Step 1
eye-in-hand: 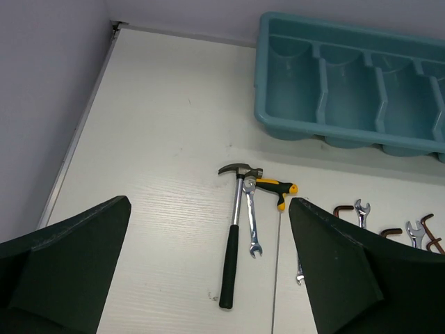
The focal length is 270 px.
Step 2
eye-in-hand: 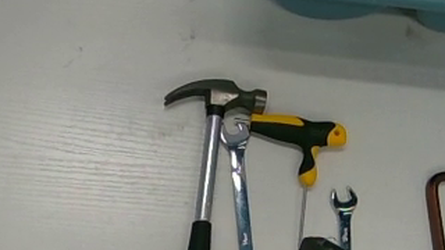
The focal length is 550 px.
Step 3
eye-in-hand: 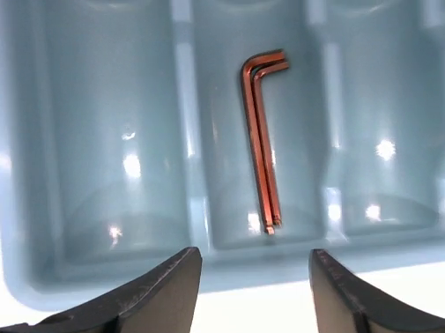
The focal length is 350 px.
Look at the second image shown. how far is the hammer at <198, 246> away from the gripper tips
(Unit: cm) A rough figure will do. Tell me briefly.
It's 26 cm.
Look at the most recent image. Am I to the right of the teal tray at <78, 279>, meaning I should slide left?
yes
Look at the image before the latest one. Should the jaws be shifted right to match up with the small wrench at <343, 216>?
yes
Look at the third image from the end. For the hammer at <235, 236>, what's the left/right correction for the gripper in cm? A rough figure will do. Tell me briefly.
Close to 3 cm right.
